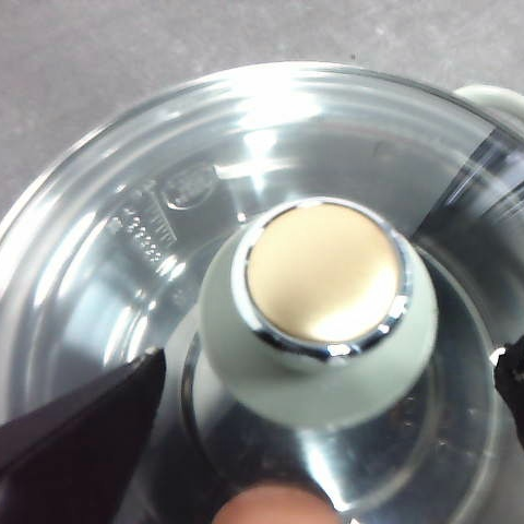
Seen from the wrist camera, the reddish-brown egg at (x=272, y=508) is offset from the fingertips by 2.5 centimetres to the left.
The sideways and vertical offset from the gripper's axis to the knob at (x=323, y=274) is 0.2 centimetres to the left and 2.2 centimetres up.
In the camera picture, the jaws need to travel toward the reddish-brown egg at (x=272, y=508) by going down.
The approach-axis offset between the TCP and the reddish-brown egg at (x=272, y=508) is 3.9 centimetres.
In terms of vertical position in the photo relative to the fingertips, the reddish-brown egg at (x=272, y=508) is further down.
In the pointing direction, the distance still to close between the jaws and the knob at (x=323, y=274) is 0.8 centimetres.
